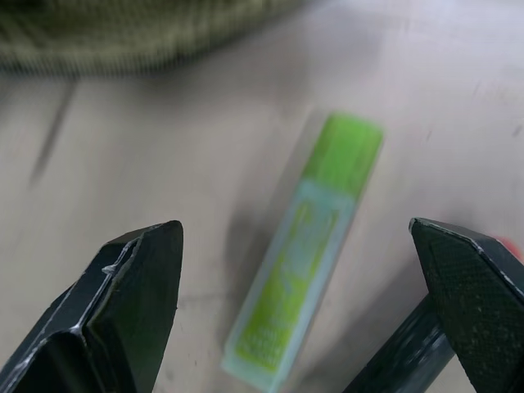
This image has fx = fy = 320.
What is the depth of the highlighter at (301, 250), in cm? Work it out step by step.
Actual size ≈ 2.4 cm
Edge pixels: (273, 238), (334, 265)
Size in the image = sqrt((334 - 273)^2 + (265 - 238)^2) = 67 px
Distance from the camera = focal length * actual size / size in the image = 320 * 2.4 / 67 = 11.5 cm
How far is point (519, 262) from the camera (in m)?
0.066
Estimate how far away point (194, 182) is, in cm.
13.9
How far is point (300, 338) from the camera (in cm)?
11.1
